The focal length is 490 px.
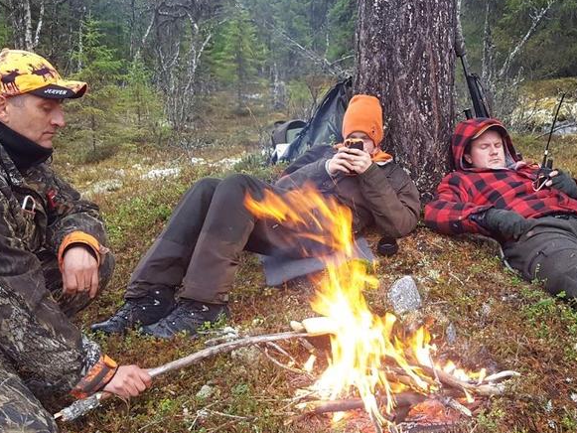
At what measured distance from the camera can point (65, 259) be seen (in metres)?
3.49

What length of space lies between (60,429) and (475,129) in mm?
4174

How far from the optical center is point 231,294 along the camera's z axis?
14.0ft

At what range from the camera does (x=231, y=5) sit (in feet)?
121

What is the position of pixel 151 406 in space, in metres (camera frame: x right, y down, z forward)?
(-0.77, 1.10, 3.02)

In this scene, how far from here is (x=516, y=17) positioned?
1786 cm

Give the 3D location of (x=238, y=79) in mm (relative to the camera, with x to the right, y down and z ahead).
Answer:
(-3743, -10764, 38714)

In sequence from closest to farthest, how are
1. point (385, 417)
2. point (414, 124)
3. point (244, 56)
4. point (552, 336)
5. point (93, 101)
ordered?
point (385, 417) < point (552, 336) < point (414, 124) < point (93, 101) < point (244, 56)

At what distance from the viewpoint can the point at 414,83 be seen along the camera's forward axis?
15.7 ft

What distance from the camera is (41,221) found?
11.7 ft

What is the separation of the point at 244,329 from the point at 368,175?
5.17 feet

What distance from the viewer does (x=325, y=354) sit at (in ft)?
11.1

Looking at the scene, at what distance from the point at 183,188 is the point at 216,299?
374 cm

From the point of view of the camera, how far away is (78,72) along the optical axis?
15.7 m

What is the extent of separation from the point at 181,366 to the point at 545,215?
10.8 ft

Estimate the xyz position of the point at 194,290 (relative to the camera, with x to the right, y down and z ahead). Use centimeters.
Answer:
(-67, 54, 375)

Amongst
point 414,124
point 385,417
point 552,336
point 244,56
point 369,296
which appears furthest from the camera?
point 244,56

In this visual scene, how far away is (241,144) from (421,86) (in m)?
15.4

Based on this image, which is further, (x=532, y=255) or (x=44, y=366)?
(x=532, y=255)

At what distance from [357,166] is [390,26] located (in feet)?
5.51

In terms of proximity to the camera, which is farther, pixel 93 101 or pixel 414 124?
pixel 93 101

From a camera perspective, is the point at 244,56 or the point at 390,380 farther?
the point at 244,56

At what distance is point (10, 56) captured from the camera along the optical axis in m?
3.01
